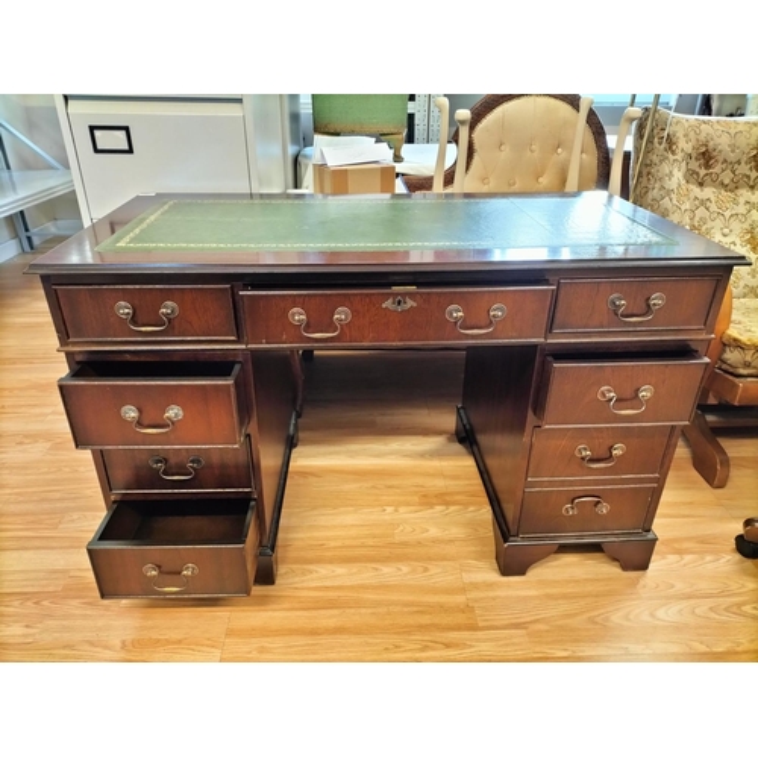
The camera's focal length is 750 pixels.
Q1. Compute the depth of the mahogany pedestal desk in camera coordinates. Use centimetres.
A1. about 126 centimetres

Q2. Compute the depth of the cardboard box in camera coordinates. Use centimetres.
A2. about 208 centimetres

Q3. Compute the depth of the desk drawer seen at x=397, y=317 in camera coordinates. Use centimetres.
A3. about 128 centimetres

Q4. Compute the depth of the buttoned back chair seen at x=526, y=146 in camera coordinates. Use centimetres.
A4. about 214 centimetres

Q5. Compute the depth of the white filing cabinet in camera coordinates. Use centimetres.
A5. about 201 centimetres

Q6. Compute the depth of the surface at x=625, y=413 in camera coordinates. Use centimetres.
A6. about 135 centimetres

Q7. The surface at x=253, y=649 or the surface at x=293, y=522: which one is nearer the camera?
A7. the surface at x=253, y=649

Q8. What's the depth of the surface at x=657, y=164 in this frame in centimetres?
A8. about 197 centimetres

